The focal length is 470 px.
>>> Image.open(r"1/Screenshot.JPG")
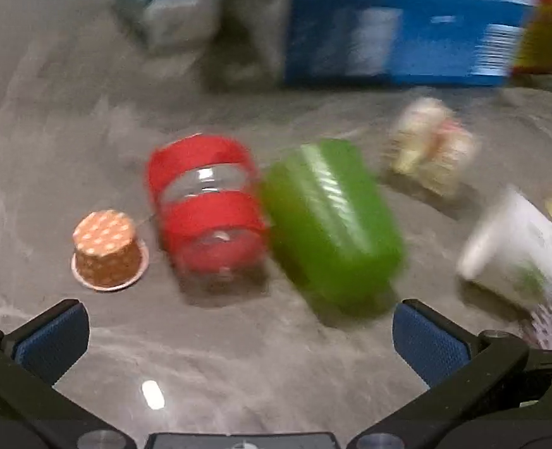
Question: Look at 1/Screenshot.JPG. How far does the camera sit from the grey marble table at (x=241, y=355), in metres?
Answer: ~0.257 m.

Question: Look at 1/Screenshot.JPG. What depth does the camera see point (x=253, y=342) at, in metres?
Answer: ~0.264 m.

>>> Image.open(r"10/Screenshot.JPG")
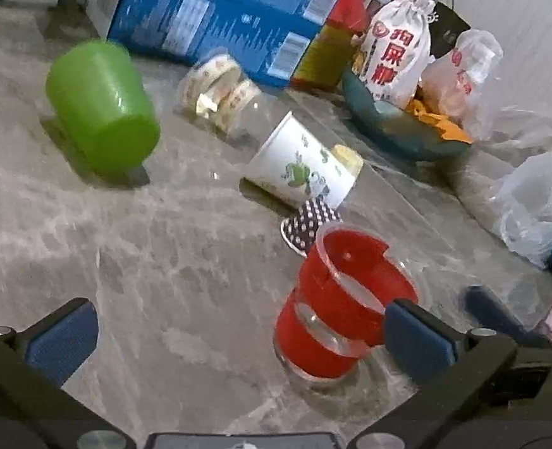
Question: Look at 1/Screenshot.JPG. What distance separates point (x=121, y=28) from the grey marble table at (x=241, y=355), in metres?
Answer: ~0.467 m.

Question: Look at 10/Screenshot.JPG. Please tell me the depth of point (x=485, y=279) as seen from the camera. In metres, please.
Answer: ~0.521 m.

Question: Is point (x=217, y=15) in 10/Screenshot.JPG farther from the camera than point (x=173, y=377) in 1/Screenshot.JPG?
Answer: Yep.

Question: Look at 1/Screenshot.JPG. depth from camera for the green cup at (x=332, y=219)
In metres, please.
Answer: ~0.261 m.

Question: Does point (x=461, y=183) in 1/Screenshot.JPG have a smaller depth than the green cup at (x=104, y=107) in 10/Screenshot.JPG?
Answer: Nope.

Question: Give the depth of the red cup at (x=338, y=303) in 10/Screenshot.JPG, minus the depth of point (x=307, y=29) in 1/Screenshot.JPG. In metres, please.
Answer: -0.193 m.

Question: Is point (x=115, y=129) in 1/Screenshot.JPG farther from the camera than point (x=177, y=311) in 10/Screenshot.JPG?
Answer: Yep.

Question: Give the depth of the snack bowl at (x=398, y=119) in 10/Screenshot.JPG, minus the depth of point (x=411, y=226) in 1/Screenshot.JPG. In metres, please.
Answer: 0.306 m.

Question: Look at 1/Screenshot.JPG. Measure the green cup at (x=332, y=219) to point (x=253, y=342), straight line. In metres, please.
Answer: ~0.083 m.

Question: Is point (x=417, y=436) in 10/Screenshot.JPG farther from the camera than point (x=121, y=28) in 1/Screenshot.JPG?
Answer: Nope.

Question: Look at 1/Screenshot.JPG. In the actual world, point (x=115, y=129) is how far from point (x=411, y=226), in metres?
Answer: ~0.259 m.

